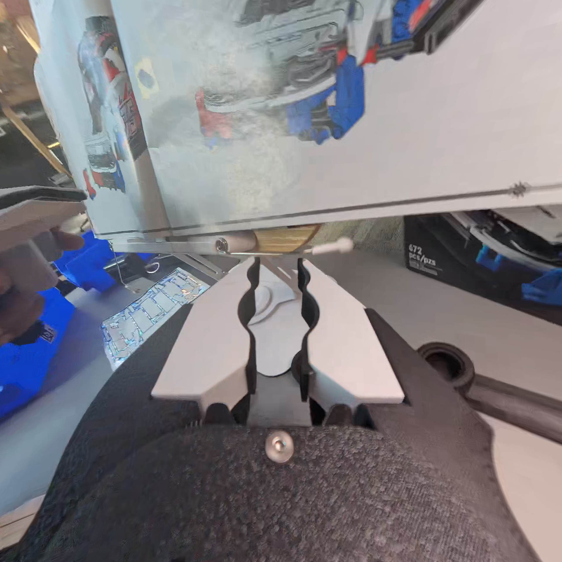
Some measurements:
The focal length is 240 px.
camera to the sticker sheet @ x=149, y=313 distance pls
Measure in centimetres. 45.8 centimetres.
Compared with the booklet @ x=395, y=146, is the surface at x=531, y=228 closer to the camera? Nope.
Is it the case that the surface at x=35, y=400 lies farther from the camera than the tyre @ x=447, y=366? Yep.
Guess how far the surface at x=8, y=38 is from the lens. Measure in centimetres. 412.9 centimetres.
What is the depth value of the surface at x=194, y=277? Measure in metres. 0.495 metres.
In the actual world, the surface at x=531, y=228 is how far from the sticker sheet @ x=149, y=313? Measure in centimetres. 53.4 centimetres.
